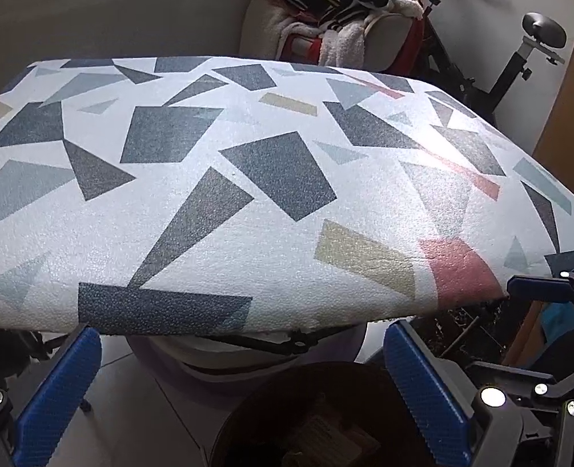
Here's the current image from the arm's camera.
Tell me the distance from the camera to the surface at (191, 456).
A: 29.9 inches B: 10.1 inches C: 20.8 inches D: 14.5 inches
C
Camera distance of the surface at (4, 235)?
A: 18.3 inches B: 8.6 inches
B
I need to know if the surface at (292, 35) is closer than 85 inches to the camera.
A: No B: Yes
B
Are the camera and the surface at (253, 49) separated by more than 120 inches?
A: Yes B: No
B
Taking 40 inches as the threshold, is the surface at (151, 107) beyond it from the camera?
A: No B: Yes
A
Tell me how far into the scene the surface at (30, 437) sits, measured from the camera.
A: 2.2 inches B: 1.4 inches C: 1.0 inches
A
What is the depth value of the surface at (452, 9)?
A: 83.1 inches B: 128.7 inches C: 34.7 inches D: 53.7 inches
D
